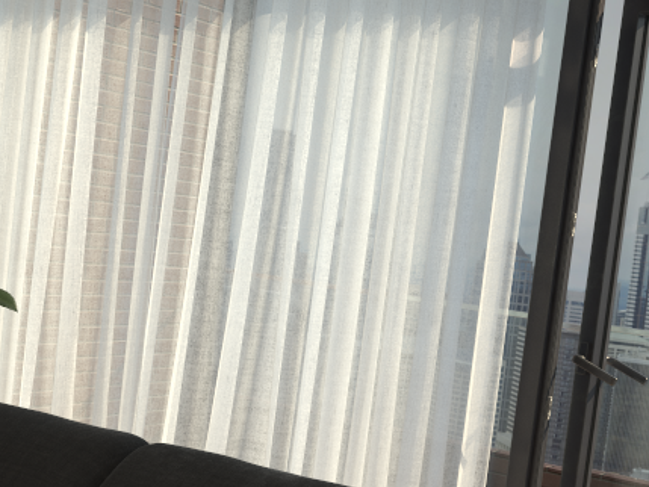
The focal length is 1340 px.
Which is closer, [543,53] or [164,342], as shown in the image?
[543,53]

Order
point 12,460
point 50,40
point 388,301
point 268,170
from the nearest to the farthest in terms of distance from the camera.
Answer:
point 12,460 < point 388,301 < point 268,170 < point 50,40

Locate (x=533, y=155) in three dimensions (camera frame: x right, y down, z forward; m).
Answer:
(0.60, -0.26, 4.00)

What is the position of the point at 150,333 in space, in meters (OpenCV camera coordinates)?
(-0.56, 0.29, 4.29)

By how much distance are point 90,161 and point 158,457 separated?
7.24 feet

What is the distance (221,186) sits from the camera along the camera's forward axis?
4.18 m

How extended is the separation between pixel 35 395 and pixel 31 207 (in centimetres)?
65

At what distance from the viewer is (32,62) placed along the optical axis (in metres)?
4.53

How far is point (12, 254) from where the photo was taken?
455 centimetres

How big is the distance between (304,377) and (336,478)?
0.32 m

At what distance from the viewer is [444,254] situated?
12.5 ft

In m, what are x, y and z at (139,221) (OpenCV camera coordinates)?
(-0.59, -0.07, 4.29)

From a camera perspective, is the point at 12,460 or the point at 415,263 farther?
the point at 415,263

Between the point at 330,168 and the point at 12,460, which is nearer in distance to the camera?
the point at 12,460

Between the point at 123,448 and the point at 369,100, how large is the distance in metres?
1.76

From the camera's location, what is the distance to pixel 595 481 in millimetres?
4034

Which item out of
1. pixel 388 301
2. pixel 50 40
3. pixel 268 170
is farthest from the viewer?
pixel 50 40

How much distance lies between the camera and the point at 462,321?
375cm

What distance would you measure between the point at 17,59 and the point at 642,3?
2.06 metres

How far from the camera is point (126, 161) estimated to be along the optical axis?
4.35 m

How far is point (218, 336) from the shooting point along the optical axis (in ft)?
13.9

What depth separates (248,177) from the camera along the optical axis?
413cm

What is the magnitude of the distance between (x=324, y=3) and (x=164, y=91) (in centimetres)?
62
